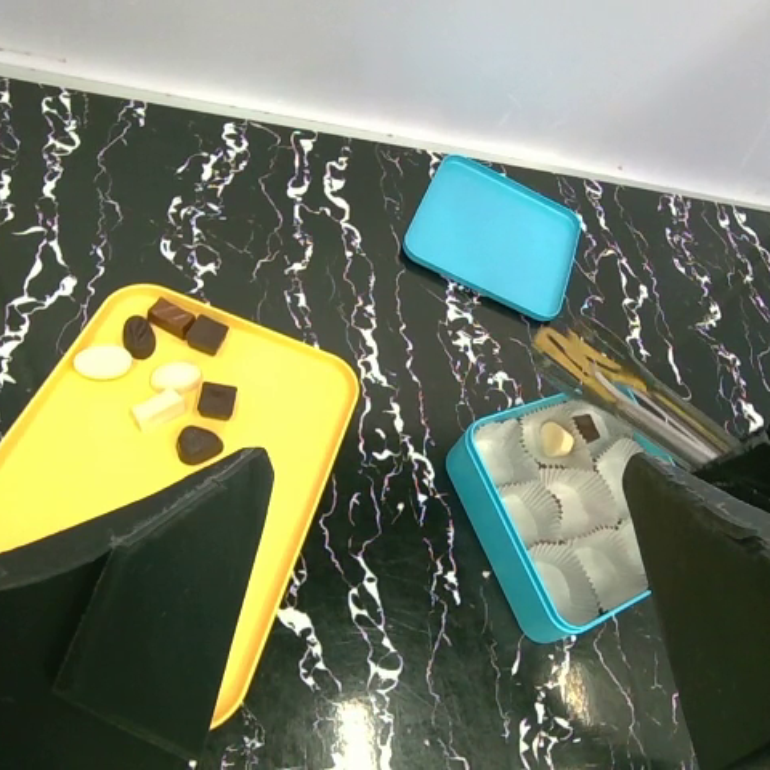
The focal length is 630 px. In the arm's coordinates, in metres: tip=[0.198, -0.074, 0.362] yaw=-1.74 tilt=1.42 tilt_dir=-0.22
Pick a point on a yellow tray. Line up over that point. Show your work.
Yellow tray: at (286, 401)
Going straight down, the gripper lands at: (286, 666)
Gap right in the image ~ -0.029 m
Gap up in the image ~ 0.206 m
Image right, in the arm's axes = (cos(yaw), sin(yaw)) = (cos(-1.74), sin(-1.74)) = (-0.168, -0.986)
Image up, in the arm's axes = (-sin(yaw), cos(yaw)) = (0.986, -0.168)
Move = gap right * image right + gap up * image up = -0.029 * (-0.168, -0.986) + 0.206 * (0.986, -0.168) = (0.208, -0.006) m
New position = tip + move = (0.198, -0.074) + (0.208, -0.006) = (0.406, -0.080) m
Length of the move = sqrt(0.208**2 + (-0.006)**2) = 0.208 m
Lined up before the move (within 0.02 m)? 0.208 >= 0.02, so no
